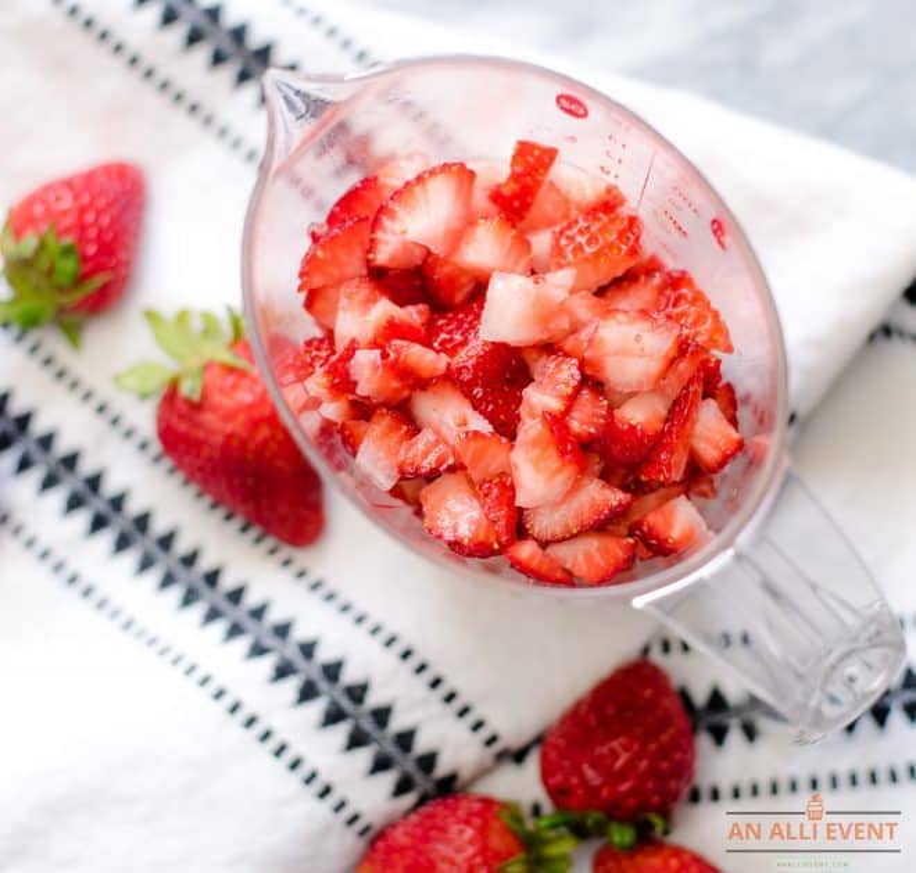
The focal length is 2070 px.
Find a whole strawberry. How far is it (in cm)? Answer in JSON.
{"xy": [226, 426], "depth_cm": 43.0}
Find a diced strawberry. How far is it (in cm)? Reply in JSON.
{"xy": [673, 439], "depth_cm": 37.9}
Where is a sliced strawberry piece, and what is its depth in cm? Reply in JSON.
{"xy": [576, 511], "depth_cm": 38.2}
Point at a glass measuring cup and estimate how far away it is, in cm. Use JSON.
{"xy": [754, 512], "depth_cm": 39.9}
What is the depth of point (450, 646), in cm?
43.8
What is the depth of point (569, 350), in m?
0.384
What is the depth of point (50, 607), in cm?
44.8
